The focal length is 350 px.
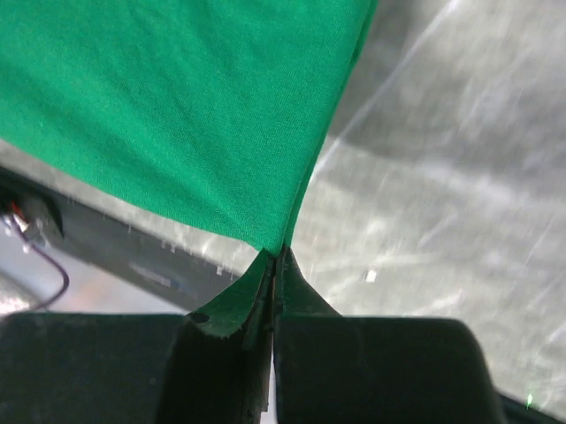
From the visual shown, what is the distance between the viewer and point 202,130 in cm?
17.0

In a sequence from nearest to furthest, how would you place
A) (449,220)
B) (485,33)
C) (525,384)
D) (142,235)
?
(485,33) < (449,220) < (525,384) < (142,235)

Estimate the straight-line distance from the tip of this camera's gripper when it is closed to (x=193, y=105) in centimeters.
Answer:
8.2

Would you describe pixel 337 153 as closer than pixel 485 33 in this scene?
No

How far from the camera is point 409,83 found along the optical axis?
15.4cm

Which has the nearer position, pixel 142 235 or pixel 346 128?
pixel 346 128

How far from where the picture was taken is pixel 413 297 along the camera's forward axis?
0.24 m

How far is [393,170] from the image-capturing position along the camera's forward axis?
186mm

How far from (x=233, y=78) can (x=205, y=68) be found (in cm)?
1.4

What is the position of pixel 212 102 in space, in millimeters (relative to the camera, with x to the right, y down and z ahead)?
(-36, -51, 163)

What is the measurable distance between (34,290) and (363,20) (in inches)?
30.22

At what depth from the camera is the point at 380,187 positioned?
7.71 inches

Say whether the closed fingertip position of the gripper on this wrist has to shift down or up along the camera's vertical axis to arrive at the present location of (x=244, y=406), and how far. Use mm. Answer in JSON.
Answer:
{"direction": "down", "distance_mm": 20}

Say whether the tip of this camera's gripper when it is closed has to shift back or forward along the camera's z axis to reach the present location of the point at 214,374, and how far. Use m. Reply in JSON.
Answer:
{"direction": "back", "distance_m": 0.102}

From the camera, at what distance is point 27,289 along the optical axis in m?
0.67

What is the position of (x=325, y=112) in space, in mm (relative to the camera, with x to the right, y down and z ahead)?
(15, -42, 149)

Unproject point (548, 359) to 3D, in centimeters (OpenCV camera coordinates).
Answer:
(17.3, 9.9, 22.9)

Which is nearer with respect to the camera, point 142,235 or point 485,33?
point 485,33

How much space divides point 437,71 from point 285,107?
0.217ft

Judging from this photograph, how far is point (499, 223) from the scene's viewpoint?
0.18 meters

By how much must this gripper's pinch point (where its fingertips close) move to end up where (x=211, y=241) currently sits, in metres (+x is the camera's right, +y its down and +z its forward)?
(-0.063, 0.009, 0.153)

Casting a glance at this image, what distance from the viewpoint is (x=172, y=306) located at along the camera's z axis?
0.43 m

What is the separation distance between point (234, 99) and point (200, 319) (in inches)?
4.45

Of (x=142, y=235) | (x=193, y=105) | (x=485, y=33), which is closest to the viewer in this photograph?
(x=485, y=33)

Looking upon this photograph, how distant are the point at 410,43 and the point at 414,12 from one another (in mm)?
12

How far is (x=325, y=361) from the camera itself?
0.101ft

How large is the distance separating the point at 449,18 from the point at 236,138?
0.330 feet
